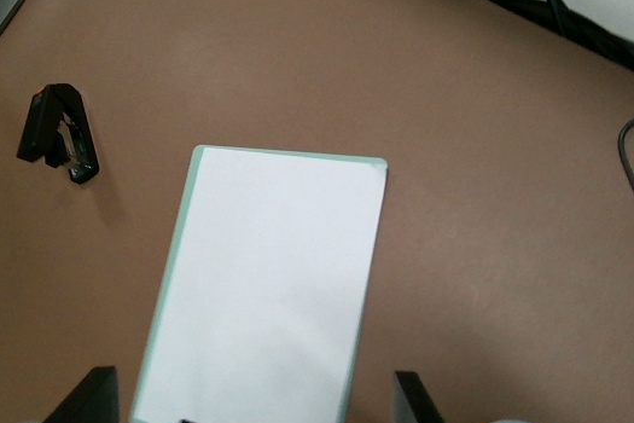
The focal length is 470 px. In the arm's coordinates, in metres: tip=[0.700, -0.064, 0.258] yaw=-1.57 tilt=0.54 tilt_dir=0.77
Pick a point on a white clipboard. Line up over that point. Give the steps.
White clipboard: pixel (245, 375)
Going straight down, the gripper lands at: (394, 353)
Gap right in the image ~ -0.142 m
Gap up in the image ~ -0.019 m
Image right, in the arm's axes = (cos(yaw), sin(yaw)) = (cos(-1.57), sin(-1.57)) = (0.001, -1.000)
Image up, in the arm's axes = (-sin(yaw), cos(yaw)) = (1.000, 0.001)
Move = gap right * image right + gap up * image up = -0.142 * (0.001, -1.000) + (-0.019) * (1.000, 0.001) = (-0.019, 0.142) m
New position = tip + move = (0.700, -0.064) + (-0.019, 0.142) = (0.681, 0.078) m
Distance to move = sqrt((-0.019)**2 + 0.142**2) = 0.143 m
Lined up already (within 0.02 m)? 0.143 >= 0.02, so no
